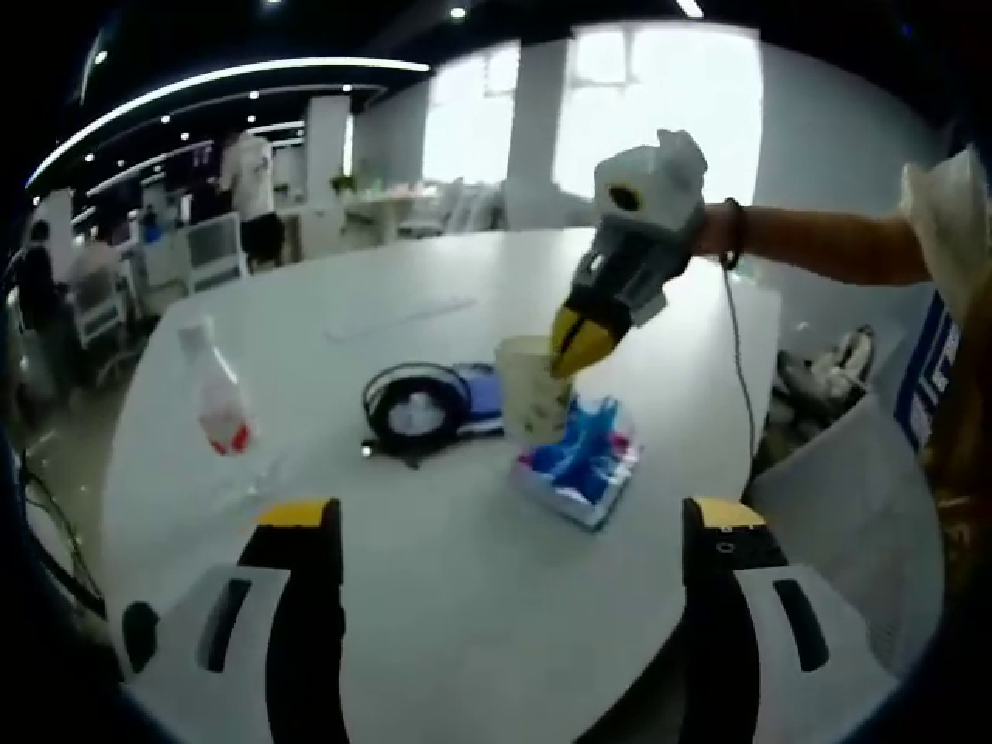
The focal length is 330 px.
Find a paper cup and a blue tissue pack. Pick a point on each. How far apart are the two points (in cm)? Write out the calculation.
Paper cup: pixel (535, 399), depth ≈ 24.6 cm
Blue tissue pack: pixel (577, 476), depth ≈ 27.9 cm
Gap in the image plane ≈ 8.6 cm
Depth gap = 27.9 - 24.6 = 3.3 cm
Straight-line distance = √(gap in the image plane² + depth gap²) = √(8.6² + 3.3²) = 9.2 cm
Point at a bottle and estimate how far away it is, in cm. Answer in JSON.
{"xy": [228, 399], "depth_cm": 18.6}
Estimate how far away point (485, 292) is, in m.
0.71
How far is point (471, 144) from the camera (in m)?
3.26
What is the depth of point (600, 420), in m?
0.33
